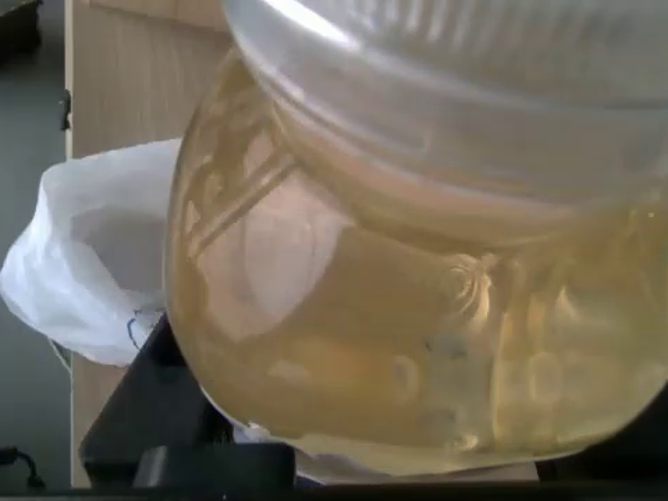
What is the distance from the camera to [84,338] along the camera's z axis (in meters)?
0.31

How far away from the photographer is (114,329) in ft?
1.00

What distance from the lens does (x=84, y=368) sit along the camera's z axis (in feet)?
1.07

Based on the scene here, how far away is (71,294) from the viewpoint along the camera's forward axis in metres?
0.31

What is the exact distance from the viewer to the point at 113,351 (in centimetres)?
30.9

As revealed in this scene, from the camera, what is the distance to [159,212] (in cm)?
41.4

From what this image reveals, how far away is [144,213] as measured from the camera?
1.349ft

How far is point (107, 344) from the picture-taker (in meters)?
0.31
